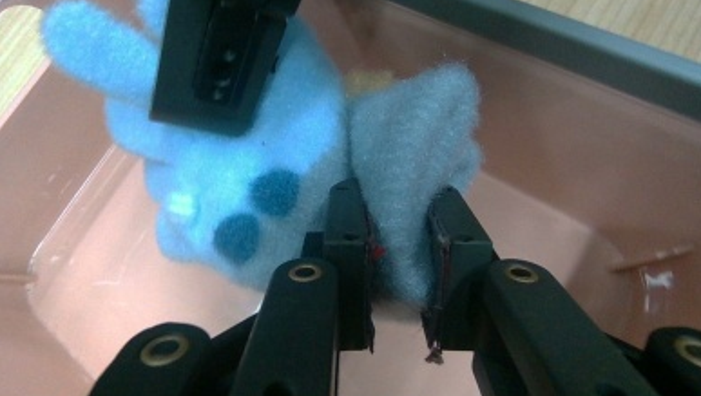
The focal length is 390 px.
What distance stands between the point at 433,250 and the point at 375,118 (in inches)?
1.40

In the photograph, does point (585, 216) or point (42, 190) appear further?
point (42, 190)

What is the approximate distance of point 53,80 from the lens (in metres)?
0.178

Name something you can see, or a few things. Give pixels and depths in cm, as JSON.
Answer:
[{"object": "fuzzy blue glove", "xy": [243, 183], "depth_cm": 9.0}]

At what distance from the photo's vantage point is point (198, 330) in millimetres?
62

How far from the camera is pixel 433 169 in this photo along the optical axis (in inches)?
3.59

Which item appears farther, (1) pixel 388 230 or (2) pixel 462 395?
(2) pixel 462 395

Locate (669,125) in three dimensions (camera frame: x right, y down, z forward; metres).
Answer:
(0.073, -0.017, 0.089)

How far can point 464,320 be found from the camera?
7.8 centimetres

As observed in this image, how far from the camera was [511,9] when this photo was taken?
0.092 m

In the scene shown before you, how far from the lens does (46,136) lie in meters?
0.186

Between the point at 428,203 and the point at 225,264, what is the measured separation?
0.161 feet

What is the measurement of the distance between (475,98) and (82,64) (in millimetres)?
95

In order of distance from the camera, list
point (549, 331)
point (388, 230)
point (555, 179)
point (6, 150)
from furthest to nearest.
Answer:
point (6, 150)
point (555, 179)
point (388, 230)
point (549, 331)

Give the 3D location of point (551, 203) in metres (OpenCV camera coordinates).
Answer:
(0.080, 0.002, 0.155)

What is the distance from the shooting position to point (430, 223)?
0.086 meters

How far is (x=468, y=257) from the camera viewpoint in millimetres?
74

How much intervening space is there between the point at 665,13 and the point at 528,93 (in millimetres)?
117
